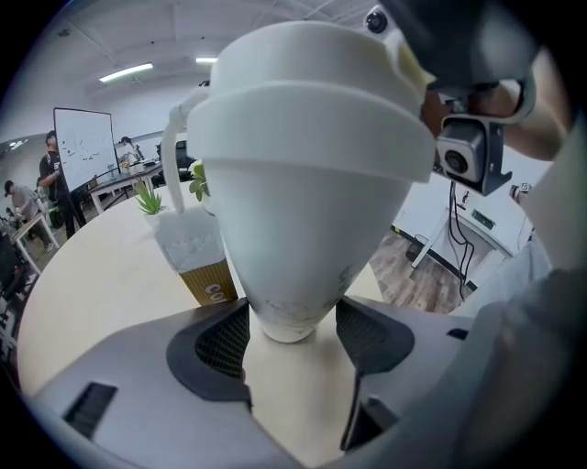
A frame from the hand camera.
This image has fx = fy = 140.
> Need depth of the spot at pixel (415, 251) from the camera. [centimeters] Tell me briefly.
In this image, the depth of the spot at pixel (415, 251) is roughly 139.4 centimeters.
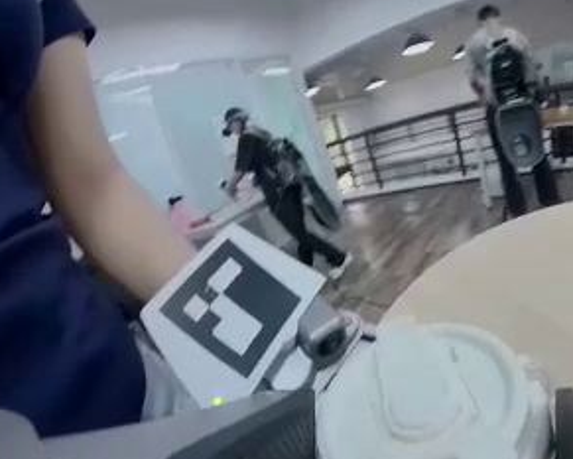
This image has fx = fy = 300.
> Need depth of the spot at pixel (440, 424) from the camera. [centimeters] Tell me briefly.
In this image, the depth of the spot at pixel (440, 424) is roughly 6.6 centimeters.
